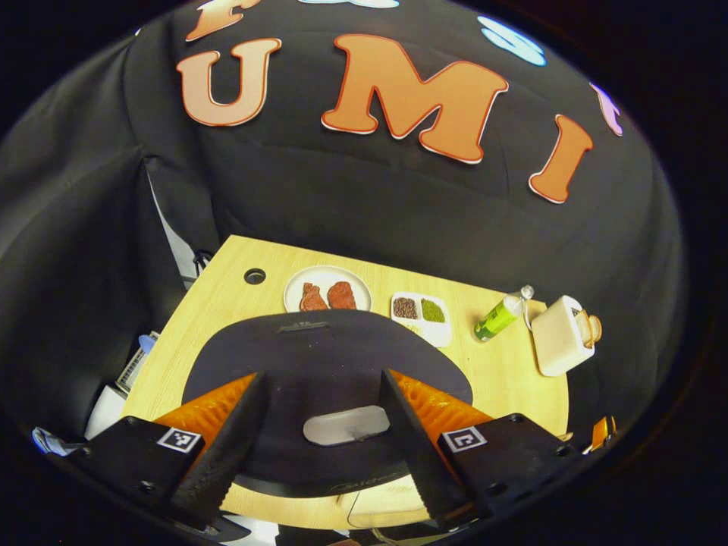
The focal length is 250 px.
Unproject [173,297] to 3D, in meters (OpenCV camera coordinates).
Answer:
(-0.954, 0.143, 0.938)

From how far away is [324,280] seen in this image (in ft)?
1.978

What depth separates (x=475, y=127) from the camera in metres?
0.370

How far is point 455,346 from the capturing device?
543mm

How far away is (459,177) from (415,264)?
1.030ft

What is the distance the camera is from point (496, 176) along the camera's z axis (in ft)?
1.474

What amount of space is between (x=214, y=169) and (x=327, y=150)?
0.335m

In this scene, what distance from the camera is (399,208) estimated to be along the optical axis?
55.1 cm

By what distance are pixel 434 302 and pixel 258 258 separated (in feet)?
1.624

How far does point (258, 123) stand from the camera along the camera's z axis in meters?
0.407

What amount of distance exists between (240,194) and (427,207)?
1.601ft

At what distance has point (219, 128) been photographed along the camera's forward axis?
41.0 centimetres

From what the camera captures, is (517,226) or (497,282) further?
(497,282)

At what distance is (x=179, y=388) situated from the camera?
308 mm

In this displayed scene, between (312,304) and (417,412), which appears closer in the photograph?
(417,412)

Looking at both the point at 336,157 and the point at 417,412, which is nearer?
the point at 417,412

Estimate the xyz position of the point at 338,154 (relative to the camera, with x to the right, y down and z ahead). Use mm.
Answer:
(-43, -284, 453)

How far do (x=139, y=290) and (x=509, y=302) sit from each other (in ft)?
4.057

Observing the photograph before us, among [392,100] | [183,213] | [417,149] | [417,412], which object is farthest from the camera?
[183,213]

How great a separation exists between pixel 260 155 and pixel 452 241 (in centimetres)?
53.8

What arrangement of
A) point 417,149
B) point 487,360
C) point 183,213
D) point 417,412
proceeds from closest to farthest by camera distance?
point 417,412
point 417,149
point 487,360
point 183,213

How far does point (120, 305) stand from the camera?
1.777ft

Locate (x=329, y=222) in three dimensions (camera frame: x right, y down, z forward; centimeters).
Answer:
(-8.7, -14.9, 60.9)
